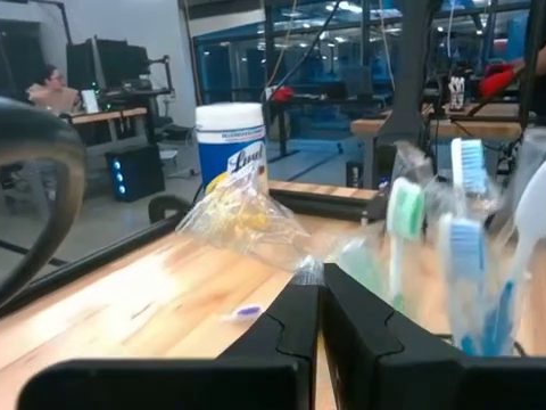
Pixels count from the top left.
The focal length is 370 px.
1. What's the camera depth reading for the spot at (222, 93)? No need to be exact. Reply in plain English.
5.3 metres or so.
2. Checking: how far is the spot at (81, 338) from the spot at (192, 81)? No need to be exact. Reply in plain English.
I'd say 5.1 metres.
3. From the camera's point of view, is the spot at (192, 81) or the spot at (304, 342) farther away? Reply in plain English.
The spot at (192, 81) is the more distant one.
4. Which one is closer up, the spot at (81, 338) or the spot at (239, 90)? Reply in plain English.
The spot at (81, 338) is the nearer one.
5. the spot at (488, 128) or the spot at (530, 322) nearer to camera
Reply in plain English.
The spot at (530, 322).
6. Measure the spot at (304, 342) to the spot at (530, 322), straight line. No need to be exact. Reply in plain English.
I get 0.4 metres.
